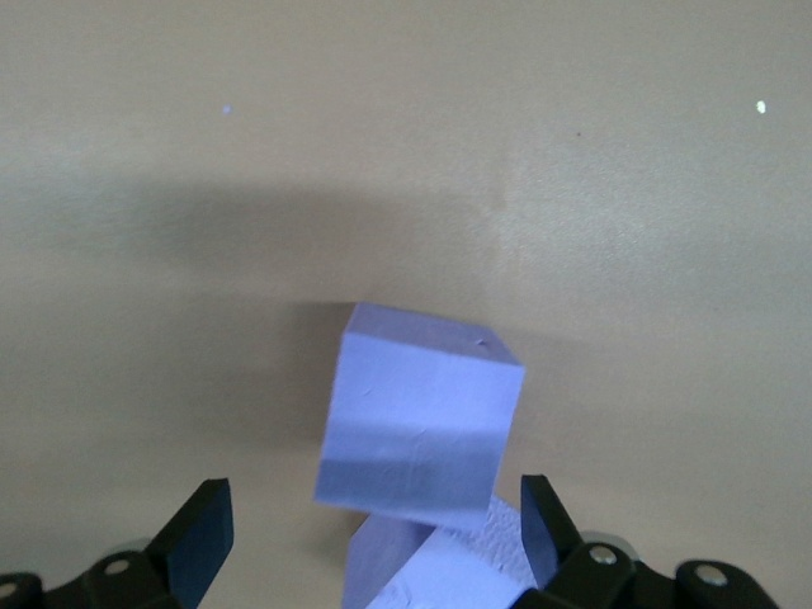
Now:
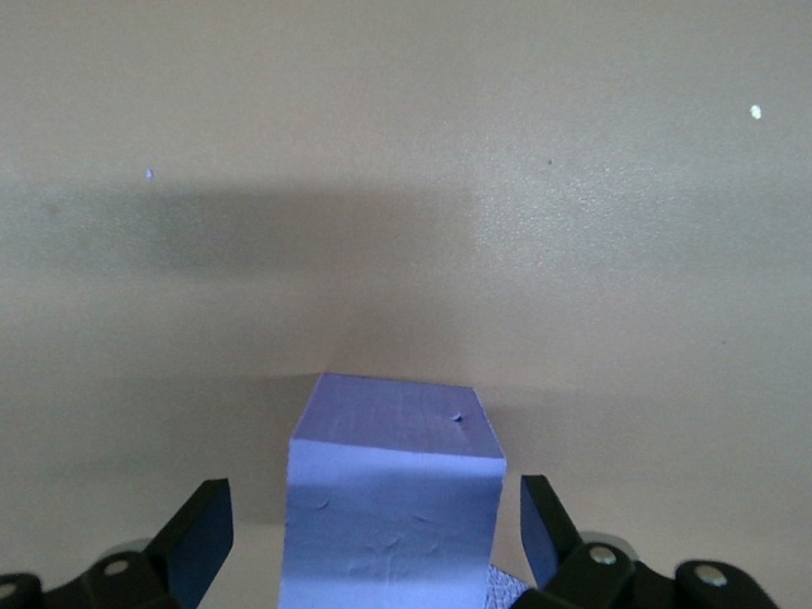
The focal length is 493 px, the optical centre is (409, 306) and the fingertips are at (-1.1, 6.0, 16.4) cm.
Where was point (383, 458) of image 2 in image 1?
[421, 355]
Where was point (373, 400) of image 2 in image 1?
[407, 322]
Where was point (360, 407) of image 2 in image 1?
[397, 324]
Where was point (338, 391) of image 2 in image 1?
[375, 313]
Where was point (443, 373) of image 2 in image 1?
[466, 315]
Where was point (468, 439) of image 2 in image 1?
[491, 354]
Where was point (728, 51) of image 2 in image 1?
[742, 51]
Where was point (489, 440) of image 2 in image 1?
[508, 357]
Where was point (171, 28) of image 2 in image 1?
out of view
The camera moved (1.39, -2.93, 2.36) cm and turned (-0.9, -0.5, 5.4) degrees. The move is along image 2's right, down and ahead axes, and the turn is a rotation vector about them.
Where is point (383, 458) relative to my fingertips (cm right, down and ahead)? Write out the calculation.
Same point in image 1: (421, 355)
Lens distortion: small
With the camera's turn undone = (421, 355) rotated by (0.9, 0.5, -5.4) degrees = (429, 346)
Disparity in y = 346 − 458 = -112 px
Pixels from centre = 346 − 306 = 40 px
Depth = (focal length × move down − pixels from centre × move ahead) / disparity = (493 × (-2.93) − 40 × 2.36) / (-112) = (-1444.49 − 94.4) / (-112) = -1538.89 / (-112) = 13.7 cm
Right of the camera = (x − centre x) × depth / focal length = (383 − 409) × 13.7 / 493 = -0.7 cm
Down from the camera = (y − centre y) × depth / focal length = (458 − 306) × 13.7 / 493 = 4.2 cm
Offset = (right, down, depth) − fingertips = (-0.7, 4.2, 13.7) − (-1.1, 6.0, 16.4) = (0.4, -1.8, -2.7) cm
Is that point where the fingertips would close? no
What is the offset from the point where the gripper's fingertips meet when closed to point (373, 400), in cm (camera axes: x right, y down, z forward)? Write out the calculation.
Same point in image 1: (407, 322)
Lens distortion: small
With the camera's turn undone = (407, 322) rotated by (0.9, 0.5, -5.4) degrees = (412, 314)
Disparity in y = 314 − 400 = -86 px
Pixels from centre = 314 − 306 = 8 px
Depth = (focal length × move down − pixels from centre × move ahead) / disparity = (493 × (-2.93) − 8 × 2.36) / (-86) = (-1444.49 − 18.88) / (-86) = -1463.37 / (-86) = 17.0 cm
Right of the camera = (x − centre x) × depth / focal length = (373 − 409) × 17.0 / 493 = -1.2 cm
Down from the camera = (y − centre y) × depth / focal length = (400 − 306) × 17.0 / 493 = 3.2 cm
Offset = (right, down, depth) − fingertips = (-1.2, 3.2, 17.0) − (-1.1, 6.0, 16.4) = (-0.1, -2.8, 0.6) cm
Is that point where the fingertips would close? no
